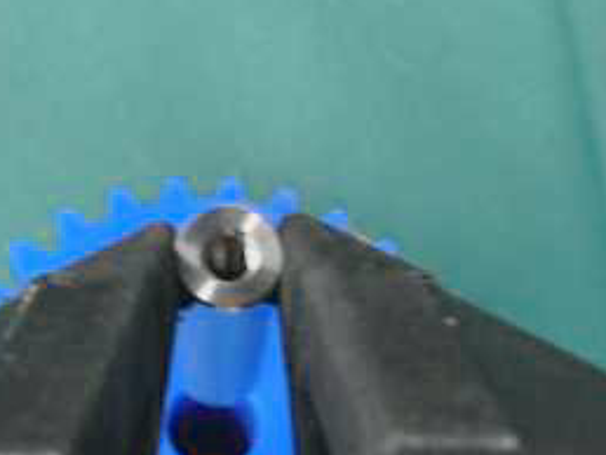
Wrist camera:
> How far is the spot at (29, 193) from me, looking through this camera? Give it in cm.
26.2cm.
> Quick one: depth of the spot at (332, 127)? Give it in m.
0.275m.
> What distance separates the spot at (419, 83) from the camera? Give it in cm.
28.0cm.
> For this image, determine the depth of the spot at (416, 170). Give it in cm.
27.4cm.
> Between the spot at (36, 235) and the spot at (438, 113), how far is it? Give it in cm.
7.6cm.
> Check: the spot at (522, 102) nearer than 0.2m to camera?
No.
